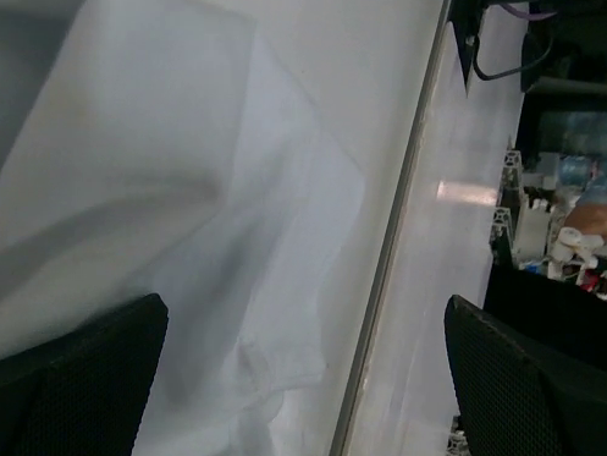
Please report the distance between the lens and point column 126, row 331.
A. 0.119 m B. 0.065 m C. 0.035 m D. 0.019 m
A

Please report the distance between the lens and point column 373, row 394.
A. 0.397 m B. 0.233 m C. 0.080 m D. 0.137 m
A

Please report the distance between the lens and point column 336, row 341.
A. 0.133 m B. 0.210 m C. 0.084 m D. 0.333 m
D

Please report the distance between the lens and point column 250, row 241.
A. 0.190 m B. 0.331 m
A

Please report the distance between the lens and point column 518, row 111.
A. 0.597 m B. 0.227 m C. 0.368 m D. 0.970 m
D

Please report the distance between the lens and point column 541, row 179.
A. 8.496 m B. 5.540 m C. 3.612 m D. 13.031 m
C

